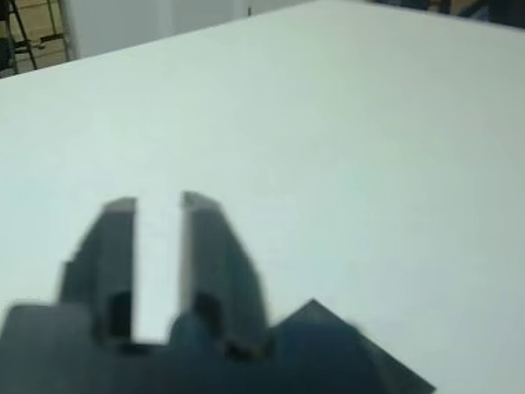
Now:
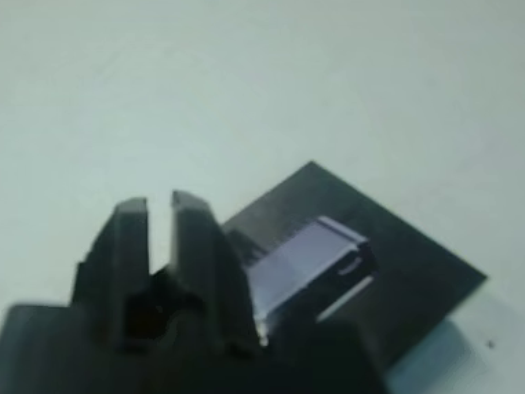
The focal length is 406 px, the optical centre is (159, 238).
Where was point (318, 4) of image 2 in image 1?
[299, 207]
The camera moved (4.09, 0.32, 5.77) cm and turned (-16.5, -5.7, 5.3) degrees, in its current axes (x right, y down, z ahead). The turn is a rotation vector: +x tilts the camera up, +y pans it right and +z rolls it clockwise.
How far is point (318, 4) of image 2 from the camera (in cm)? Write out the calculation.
Same point in image 1: (299, 207)
Lens distortion: small
Corrected for the turn = (299, 207) rotated by (16.5, 5.7, -5.3) degrees = (349, 62)
Disparity in y = 62 - 4 = 58 px
Pixels from centre = 62 - 238 = -176 px
Depth = (focal length * move down - pixels from centre * move ahead) / disparity = (406 * 0.32 - (-176) * 5.77) / 58 = (129.92 - (-1015.52)) / 58 = 1145.44 / 58 = 19.7 cm
